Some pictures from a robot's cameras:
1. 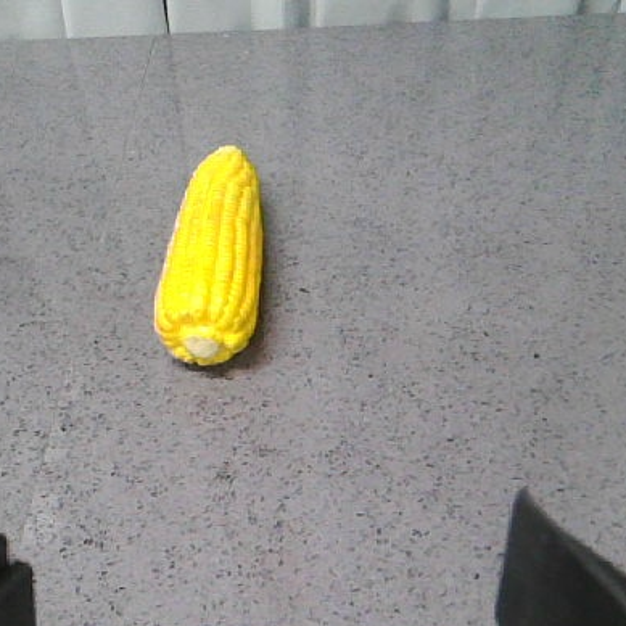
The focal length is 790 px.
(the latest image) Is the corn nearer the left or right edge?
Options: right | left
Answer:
left
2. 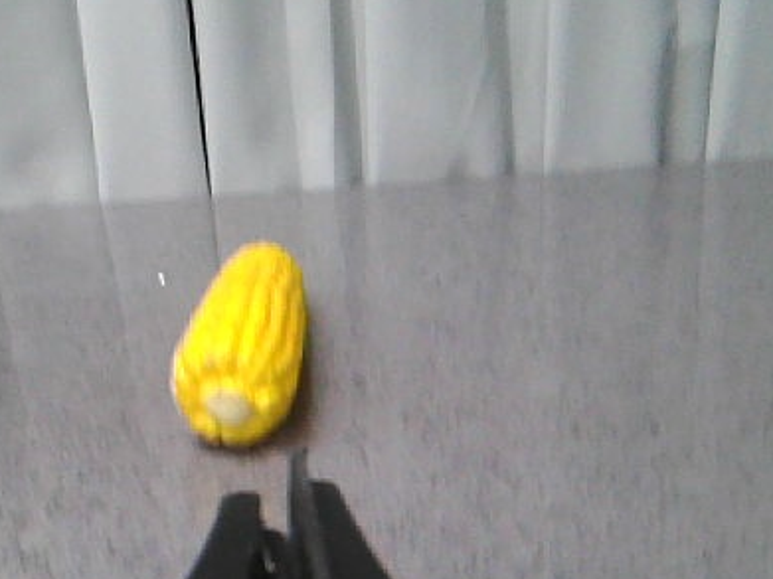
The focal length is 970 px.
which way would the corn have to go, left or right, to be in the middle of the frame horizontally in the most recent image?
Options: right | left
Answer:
right
